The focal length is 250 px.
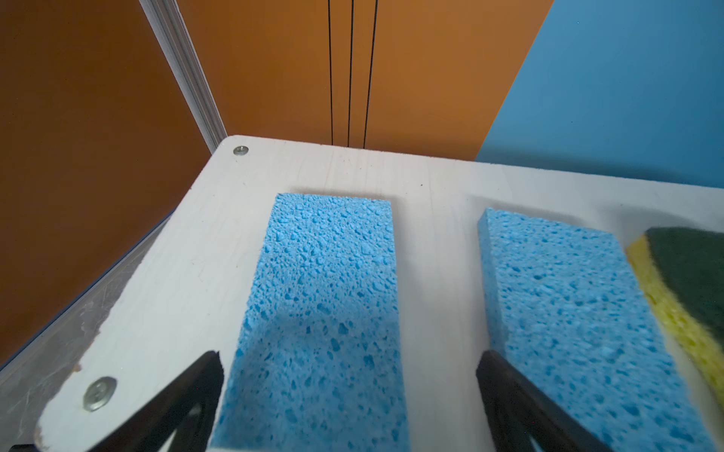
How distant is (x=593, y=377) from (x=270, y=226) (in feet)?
0.546

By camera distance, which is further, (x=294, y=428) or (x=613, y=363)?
(x=613, y=363)

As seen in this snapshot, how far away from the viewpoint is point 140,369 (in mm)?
117

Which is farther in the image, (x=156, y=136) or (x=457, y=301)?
(x=156, y=136)

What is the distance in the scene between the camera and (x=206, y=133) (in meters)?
0.662

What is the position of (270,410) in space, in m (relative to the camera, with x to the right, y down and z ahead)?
(-0.031, 0.067, 0.094)

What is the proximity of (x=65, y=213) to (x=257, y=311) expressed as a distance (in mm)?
582

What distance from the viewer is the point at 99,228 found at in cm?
51.1

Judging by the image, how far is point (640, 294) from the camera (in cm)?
13.2

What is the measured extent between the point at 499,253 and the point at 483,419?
0.250 feet

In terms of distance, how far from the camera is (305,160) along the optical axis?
0.207 metres

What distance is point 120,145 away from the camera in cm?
49.7

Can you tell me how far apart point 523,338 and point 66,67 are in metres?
0.654

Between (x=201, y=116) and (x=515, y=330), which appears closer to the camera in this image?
(x=515, y=330)

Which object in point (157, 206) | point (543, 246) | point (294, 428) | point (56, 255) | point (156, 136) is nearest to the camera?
point (294, 428)

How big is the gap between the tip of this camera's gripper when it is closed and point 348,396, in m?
0.014

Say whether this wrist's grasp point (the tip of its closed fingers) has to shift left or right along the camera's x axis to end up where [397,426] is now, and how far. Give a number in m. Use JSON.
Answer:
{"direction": "right", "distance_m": 0.017}

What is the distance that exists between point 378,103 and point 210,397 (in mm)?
443

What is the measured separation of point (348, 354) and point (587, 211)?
0.658ft

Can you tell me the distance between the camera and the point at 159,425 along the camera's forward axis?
0.062 m

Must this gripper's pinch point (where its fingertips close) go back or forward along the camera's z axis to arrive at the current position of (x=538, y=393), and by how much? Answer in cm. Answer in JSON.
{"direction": "back", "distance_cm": 2.1}

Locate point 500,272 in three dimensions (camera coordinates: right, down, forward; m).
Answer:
(0.080, 0.027, 0.137)

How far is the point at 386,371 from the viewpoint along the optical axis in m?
0.104

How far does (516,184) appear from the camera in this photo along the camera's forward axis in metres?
0.201

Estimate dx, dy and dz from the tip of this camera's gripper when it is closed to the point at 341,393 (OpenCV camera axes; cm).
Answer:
(-0.4, 1.3, 0.4)

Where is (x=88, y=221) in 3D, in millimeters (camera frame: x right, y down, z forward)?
(-512, 5, 489)

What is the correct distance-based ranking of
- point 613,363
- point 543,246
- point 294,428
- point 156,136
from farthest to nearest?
point 156,136 > point 543,246 > point 613,363 > point 294,428
